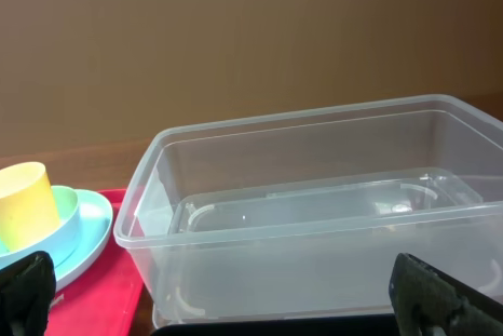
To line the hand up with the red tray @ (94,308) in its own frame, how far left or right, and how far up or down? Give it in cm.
Move 11.5 cm left and 19.4 cm down.
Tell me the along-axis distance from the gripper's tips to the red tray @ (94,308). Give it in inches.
About 5.8 in, forward only.
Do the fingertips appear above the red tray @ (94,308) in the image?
Yes.
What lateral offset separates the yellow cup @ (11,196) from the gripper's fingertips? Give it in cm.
Close to 20.4 cm left.
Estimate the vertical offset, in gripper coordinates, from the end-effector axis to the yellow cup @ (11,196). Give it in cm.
Shift 11.6 cm down.
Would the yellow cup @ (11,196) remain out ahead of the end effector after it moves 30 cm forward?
no
